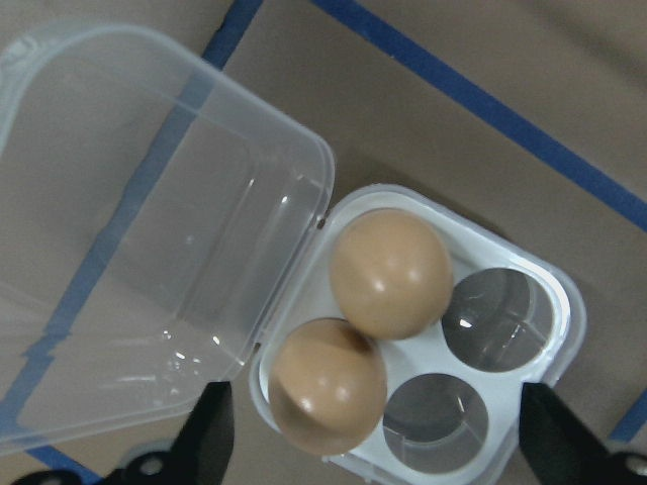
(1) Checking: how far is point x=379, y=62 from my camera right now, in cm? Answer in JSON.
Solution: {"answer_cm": 19.4}
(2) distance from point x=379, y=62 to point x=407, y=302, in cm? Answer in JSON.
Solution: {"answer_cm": 10.5}
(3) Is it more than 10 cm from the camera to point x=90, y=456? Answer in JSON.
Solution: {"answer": true}
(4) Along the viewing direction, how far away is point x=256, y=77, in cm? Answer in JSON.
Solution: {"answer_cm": 19.6}
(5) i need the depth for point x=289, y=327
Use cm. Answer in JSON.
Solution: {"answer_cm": 18.0}
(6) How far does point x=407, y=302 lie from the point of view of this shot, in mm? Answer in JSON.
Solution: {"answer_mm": 148}
